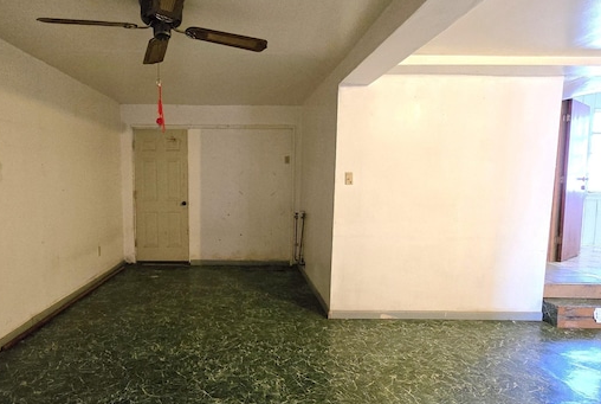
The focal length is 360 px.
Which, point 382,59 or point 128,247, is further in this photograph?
point 128,247

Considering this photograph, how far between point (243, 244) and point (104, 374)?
310 centimetres

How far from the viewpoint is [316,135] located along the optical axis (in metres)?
4.28

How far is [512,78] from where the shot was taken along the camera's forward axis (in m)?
3.25

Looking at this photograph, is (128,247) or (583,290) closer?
(583,290)

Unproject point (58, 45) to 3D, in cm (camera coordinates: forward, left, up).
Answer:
(294, 188, 122)

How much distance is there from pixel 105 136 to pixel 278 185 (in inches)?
92.8

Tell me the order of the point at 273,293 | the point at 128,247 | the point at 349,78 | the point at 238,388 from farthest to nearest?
the point at 128,247 → the point at 273,293 → the point at 349,78 → the point at 238,388

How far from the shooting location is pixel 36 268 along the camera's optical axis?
10.8 ft

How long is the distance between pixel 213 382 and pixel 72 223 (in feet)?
8.42

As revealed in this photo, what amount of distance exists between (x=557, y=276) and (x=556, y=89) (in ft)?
6.83

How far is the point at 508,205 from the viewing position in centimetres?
336

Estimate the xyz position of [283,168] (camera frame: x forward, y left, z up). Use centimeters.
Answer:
(545, 24, 50)

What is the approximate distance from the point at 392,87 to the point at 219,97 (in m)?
2.49

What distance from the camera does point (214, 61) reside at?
10.5 ft

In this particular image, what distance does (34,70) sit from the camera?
329 cm

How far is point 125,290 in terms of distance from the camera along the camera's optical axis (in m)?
4.29

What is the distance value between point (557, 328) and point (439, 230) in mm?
1464

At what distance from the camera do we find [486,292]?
3.42m

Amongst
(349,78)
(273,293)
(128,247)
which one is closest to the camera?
(349,78)

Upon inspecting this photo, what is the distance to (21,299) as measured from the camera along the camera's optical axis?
311 cm

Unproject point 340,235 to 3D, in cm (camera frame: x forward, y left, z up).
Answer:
(344, -40, -32)

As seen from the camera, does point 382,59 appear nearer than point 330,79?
Yes
